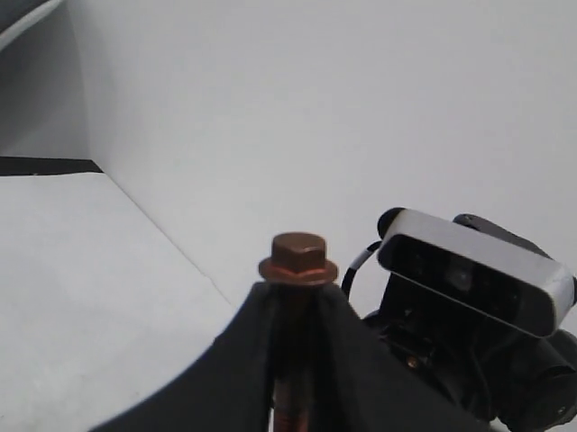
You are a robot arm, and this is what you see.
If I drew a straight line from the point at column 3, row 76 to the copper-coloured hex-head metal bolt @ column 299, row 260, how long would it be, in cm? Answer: 97.0 cm.
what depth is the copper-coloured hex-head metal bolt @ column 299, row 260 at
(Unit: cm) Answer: 10.5 cm.
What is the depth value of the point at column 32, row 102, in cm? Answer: 85.1 cm.
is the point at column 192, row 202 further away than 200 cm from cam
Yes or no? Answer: No.
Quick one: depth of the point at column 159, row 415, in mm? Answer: 61 mm.
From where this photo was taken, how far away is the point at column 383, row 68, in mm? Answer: 631 mm.
